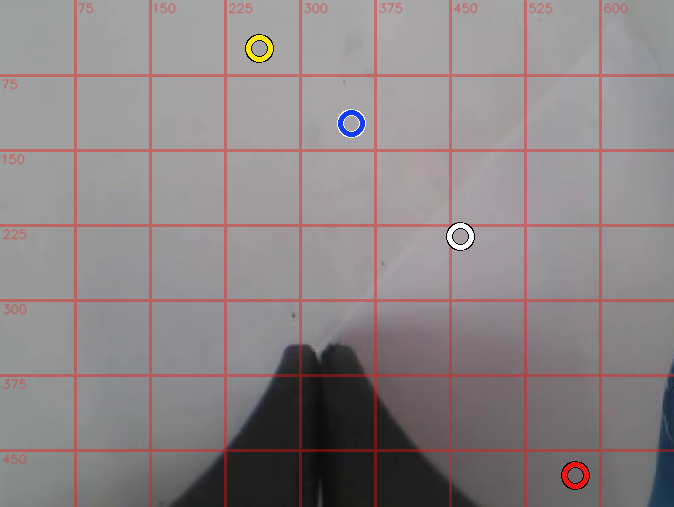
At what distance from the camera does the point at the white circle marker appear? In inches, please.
Close to 6.3 inches.

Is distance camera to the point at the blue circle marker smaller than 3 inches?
no

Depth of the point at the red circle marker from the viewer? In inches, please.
Around 6.4 inches.

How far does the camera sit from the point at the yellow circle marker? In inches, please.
I'd say 5.6 inches.

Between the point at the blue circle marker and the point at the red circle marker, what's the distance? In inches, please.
About 4.1 inches apart.

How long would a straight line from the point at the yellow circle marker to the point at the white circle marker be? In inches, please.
The distance is about 2.6 inches.

